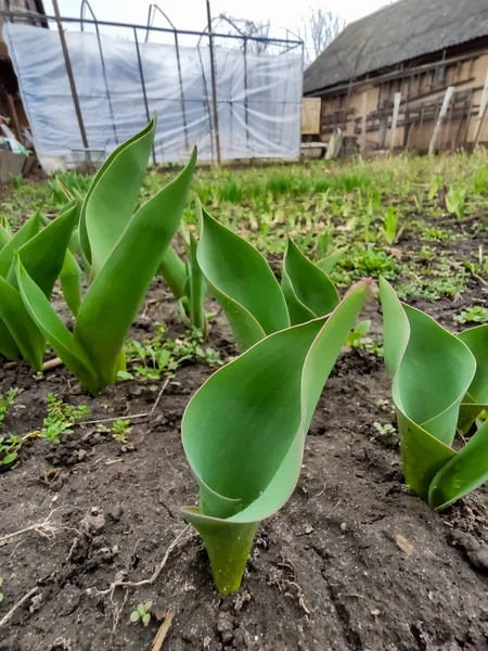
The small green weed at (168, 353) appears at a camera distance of 407mm.
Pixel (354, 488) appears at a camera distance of 299mm.
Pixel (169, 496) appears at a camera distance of 296mm.
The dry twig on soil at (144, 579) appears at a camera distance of 254mm.
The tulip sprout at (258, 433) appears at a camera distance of 236mm.
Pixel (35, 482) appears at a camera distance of 310mm.
